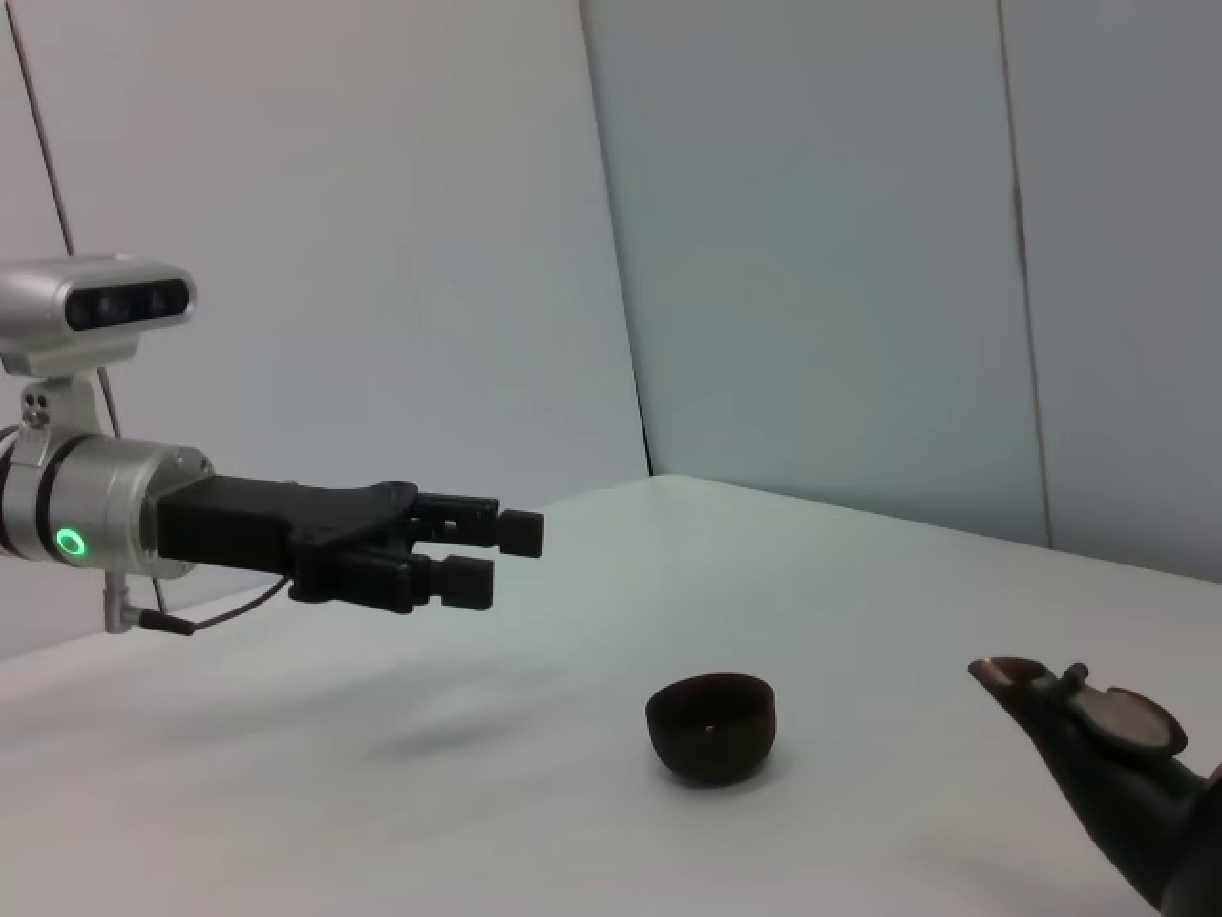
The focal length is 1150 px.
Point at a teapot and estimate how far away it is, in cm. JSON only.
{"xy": [1110, 746], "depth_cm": 26.4}
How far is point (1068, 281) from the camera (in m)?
0.617
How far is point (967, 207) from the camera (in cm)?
65.9
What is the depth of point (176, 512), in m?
0.482
